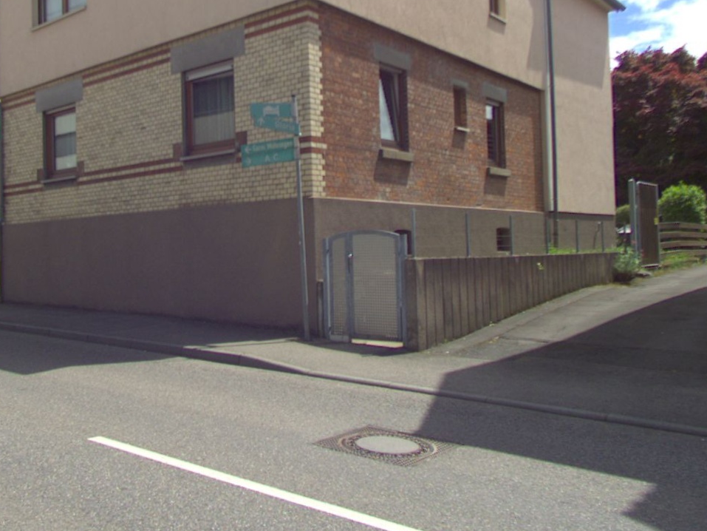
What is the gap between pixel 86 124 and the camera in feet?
43.7

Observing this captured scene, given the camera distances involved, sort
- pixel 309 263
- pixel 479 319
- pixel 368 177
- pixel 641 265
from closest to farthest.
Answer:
pixel 309 263 → pixel 479 319 → pixel 368 177 → pixel 641 265

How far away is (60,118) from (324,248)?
733 cm

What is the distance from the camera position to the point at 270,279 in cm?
1085

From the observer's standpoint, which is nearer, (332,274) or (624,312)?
(332,274)

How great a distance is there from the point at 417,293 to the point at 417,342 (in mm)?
588

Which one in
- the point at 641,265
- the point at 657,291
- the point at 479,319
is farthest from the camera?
the point at 641,265

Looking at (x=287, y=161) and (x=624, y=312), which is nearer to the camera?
(x=287, y=161)

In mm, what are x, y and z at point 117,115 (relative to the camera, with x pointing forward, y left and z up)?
(12807, 4257, 2644)

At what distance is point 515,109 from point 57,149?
9.86 m

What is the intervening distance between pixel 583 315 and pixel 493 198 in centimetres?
445

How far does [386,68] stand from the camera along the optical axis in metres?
12.8

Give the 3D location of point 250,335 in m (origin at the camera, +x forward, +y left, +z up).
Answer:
(10.09, 1.41, -0.93)

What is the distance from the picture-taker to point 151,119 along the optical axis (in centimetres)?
1231

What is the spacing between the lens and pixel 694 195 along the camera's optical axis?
84.0ft

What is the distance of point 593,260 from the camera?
50.2 feet

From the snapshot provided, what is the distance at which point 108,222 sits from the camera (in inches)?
507

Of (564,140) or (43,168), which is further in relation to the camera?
(564,140)

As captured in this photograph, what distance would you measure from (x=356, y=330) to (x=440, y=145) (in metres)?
4.96

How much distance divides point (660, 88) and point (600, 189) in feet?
32.3

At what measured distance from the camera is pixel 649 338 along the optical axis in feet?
32.9

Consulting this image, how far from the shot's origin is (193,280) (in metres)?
11.7

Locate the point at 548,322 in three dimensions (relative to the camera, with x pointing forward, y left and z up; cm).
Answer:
(1130, -270, -77)
